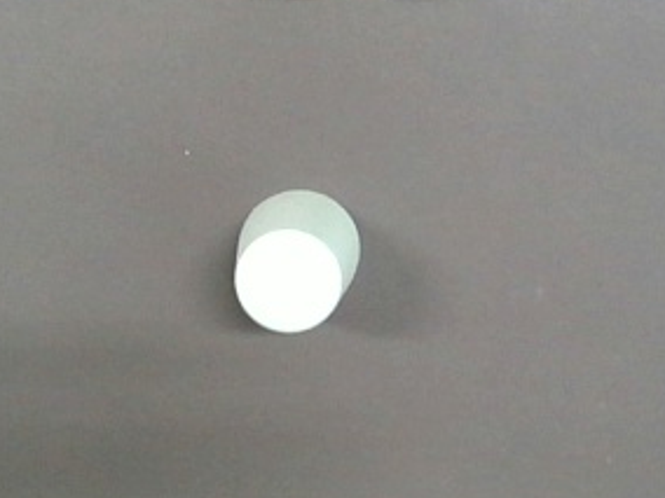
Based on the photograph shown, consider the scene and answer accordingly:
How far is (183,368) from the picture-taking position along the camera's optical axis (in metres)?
0.579

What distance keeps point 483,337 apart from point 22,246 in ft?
0.967

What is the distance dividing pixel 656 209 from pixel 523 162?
0.087m

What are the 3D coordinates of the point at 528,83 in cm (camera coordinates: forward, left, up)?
(53.9, -11.6, 9.8)

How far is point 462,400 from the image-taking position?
1.897ft

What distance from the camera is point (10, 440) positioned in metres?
0.591

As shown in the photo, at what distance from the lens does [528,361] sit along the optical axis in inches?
22.51

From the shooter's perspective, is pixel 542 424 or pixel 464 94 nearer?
pixel 464 94

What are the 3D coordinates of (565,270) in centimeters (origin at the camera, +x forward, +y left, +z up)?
(56.0, -14.4, -1.3)

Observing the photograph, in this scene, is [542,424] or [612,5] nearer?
[612,5]

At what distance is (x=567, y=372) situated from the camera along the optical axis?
57.2cm

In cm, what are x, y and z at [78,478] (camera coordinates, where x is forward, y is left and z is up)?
(59.5, 16.8, -15.2)

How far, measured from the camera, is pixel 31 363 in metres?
0.581

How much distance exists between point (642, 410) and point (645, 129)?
0.178 meters

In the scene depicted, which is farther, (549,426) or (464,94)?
(549,426)

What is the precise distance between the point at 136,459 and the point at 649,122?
0.386 meters

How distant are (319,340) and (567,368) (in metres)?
0.158

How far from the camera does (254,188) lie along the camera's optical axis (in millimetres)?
556

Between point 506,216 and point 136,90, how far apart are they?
0.776ft

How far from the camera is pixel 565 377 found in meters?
0.573

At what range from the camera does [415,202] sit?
1.820 ft
